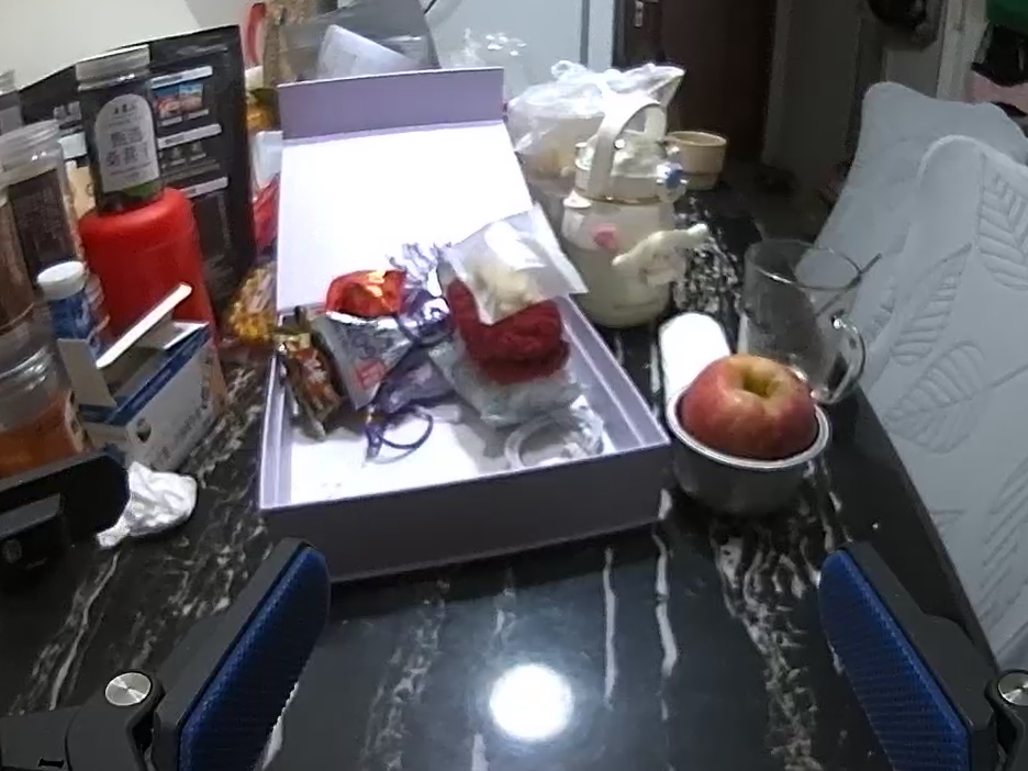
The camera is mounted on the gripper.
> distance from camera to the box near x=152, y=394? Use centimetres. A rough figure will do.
37
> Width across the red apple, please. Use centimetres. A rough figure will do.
8
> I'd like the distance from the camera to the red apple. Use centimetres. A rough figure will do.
36
